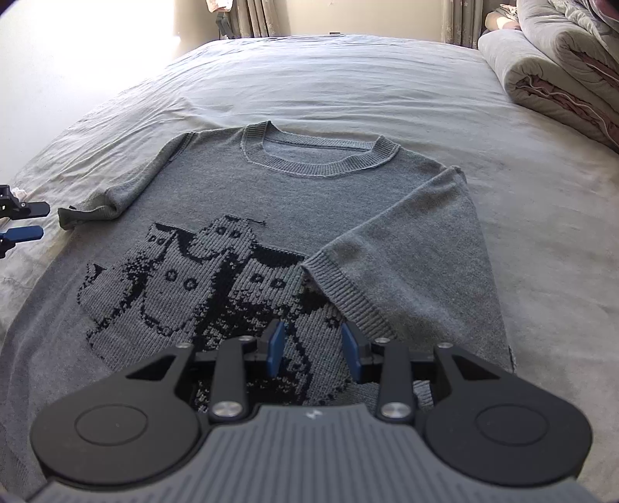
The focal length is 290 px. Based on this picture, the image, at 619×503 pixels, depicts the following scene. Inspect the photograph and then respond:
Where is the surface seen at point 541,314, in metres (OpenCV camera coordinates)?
(0.169, 0.042, 0.159)

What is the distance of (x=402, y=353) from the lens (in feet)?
0.281

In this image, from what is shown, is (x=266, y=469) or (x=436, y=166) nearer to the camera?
(x=266, y=469)

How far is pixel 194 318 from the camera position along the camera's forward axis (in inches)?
7.18

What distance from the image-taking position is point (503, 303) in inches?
6.72

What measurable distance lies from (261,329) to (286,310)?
20 mm

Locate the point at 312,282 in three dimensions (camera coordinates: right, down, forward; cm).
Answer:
(0.0, 1.7, 19.5)

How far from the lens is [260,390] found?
0.492 ft

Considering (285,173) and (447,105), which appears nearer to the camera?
(285,173)

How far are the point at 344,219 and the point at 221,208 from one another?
4.49 inches

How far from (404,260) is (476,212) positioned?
0.100 m

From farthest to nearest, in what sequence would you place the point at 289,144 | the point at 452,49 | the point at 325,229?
the point at 452,49 > the point at 289,144 > the point at 325,229

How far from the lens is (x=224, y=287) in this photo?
0.198 meters

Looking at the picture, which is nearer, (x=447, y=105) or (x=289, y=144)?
(x=289, y=144)

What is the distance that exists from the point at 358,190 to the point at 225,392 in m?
0.224

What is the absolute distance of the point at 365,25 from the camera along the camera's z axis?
1659mm

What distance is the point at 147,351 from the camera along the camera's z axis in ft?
0.546

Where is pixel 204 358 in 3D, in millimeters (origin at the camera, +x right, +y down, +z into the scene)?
(-35, 33, 86)

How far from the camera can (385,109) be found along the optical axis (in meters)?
0.378

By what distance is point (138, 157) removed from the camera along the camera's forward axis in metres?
0.383

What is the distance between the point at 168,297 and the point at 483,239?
24.3cm

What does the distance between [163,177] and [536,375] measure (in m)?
0.414

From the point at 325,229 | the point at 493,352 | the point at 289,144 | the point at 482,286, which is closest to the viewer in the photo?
the point at 493,352
